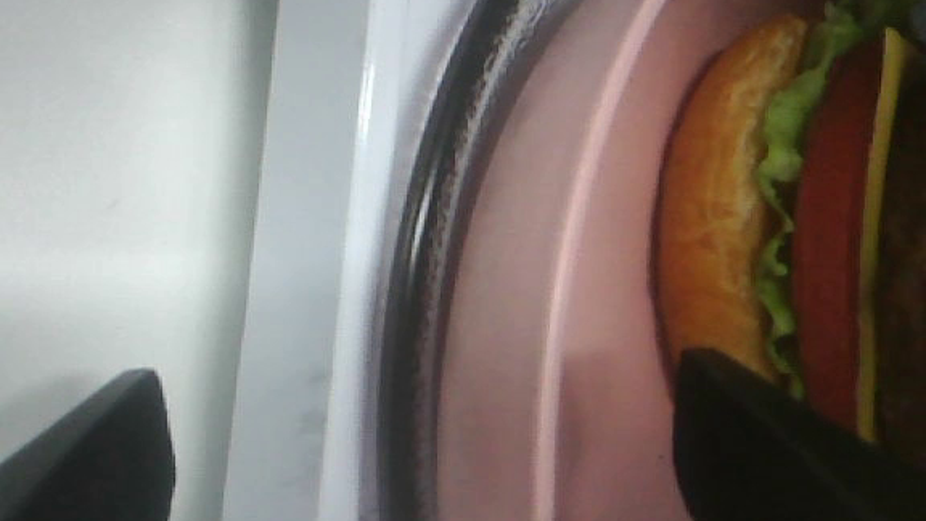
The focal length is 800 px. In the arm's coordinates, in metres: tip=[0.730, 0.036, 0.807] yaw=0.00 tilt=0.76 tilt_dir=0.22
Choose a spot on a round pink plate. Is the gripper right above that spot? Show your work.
Round pink plate: pixel (540, 332)
Where the gripper would land: (414, 414)
Offset right in the picture ≈ 0.002 m
Offset up in the picture ≈ 0.018 m
Picture right, in the arm's axes = (cos(yaw), sin(yaw)) = (cos(0.00), sin(0.00)) = (1.000, 0.000)
Picture up, in the arm's axes = (-sin(yaw), cos(yaw)) = (0.000, 1.000)
Move = offset right × picture right + offset up × picture up = 0.002 × (1.000, 0.000) + 0.018 × (0.000, 1.000) = (0.002, 0.018) m
Target = tip + move = (0.730, 0.036) + (0.002, 0.018) = (0.732, 0.054) m
Distance to move = √(0.002² + 0.018²) = 0.018 m
Lined up (within 0.02 m)? 0.018 < 0.02, so yes
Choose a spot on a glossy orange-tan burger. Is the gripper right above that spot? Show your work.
Glossy orange-tan burger: pixel (796, 201)
Where the gripper would land: (414, 414)
Offset right in the picture ≈ 0.082 m
Offset up in the picture ≈ 0.024 m
Picture right, in the arm's axes = (cos(yaw), sin(yaw)) = (cos(0.00), sin(0.00)) = (1.000, 0.000)
Picture up, in the arm's axes = (-sin(yaw), cos(yaw)) = (0.000, 1.000)
Move = offset right × picture right + offset up × picture up = 0.082 × (1.000, 0.000) + 0.024 × (0.000, 1.000) = (0.082, 0.024) m
Target = tip + move = (0.730, 0.036) + (0.082, 0.024) = (0.812, 0.060) m
Distance to move = √(0.082² + 0.024²) = 0.085 m
Lined up (within 0.02 m)? 0.085 ≥ 0.02, so no
